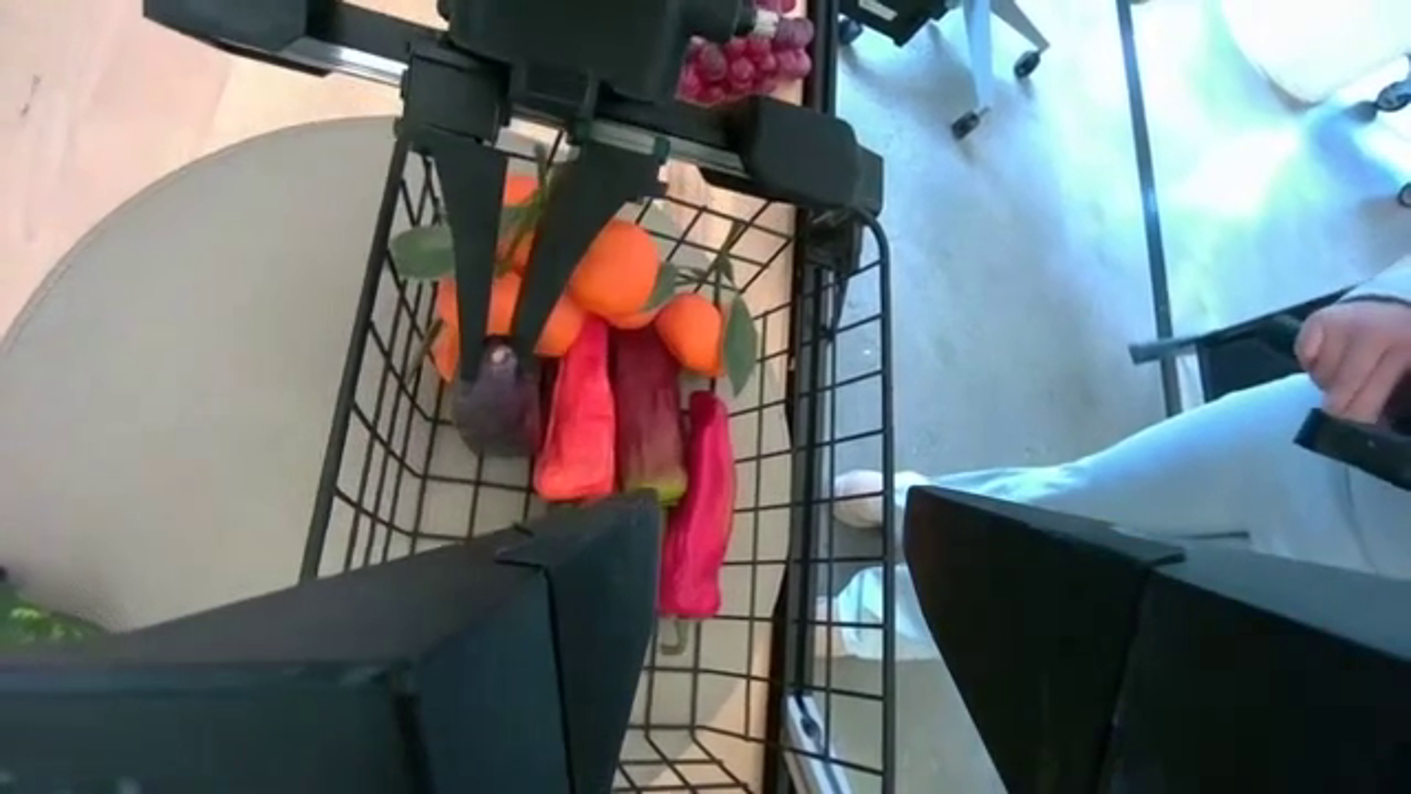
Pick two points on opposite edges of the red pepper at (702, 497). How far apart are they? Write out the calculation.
True span: about 12.2 cm
Endpoints: (685, 616), (717, 398)
Apparent span = sqrt((717 - 685)^2 + (616 - 398)^2) = 220 px
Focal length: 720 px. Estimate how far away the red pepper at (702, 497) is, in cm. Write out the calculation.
Distance = focal length * true span / apparent span = 720 * 12.2 / 220 = 39.9 cm
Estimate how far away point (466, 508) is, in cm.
36.0
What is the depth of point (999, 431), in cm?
180.6
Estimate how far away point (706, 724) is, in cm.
38.8
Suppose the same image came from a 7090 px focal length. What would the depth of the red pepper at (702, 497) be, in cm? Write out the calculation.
Distance = focal length * true span / apparent span = 7090 * 12.2 / 220 = 393.2 cm
